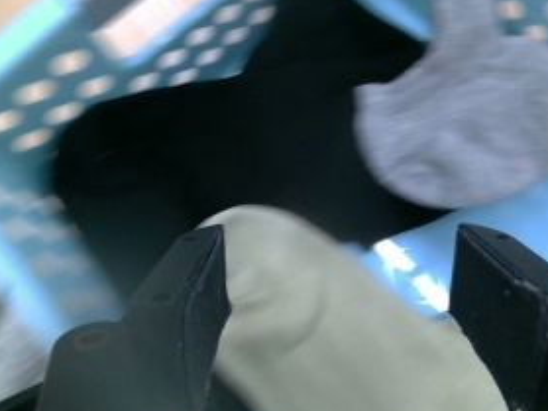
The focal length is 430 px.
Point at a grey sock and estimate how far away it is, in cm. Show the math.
Location: (476, 120)
Endpoints: (410, 199), (531, 37)
Span in the image = √((531 - 410)² + (199 - 37)²) = 202 px
Actual span ≈ 7.8 cm
Depth = focal length · actual span / span in the image = 430 · 7.8 / 202 = 16.6 cm
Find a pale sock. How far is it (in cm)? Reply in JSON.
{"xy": [328, 368], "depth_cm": 18.5}
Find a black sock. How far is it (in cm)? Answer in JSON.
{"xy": [230, 142], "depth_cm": 19.5}
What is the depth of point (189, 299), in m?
0.07
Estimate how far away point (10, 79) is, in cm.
13.1
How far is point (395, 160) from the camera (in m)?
0.17
